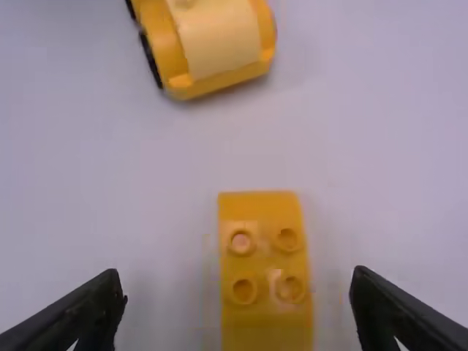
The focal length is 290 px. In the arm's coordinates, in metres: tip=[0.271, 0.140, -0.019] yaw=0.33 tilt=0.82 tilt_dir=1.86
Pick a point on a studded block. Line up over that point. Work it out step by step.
Studded block: pixel (265, 263)
Where the gripper would land: (236, 284)
Gap right in the image ≈ 0.010 m
Gap up in the image ≈ 0.006 m
Image right, in the arm's axes = (cos(yaw), sin(yaw)) = (cos(0.33), sin(0.33)) = (0.946, 0.324)
Image up, in the arm's axes = (-sin(yaw), cos(yaw)) = (-0.324, 0.946)
Move = gap right × image right + gap up × image up = 0.010 × (0.946, 0.324) + 0.006 × (-0.324, 0.946) = (0.008, 0.009) m
New position = tip + move = (0.271, 0.140) + (0.008, 0.009) = (0.279, 0.149) m
Distance to move = √(0.008² + 0.009²) = 0.012 m
Lined up to begin with (within 0.02 m)? 0.012 < 0.02, so yes
